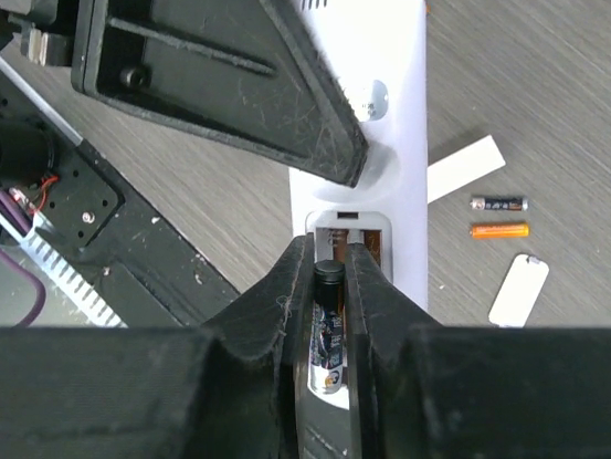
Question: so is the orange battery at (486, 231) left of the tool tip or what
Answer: No.

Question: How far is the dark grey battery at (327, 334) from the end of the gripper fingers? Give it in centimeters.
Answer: 2.6

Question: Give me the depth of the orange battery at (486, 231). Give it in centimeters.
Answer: 37.4

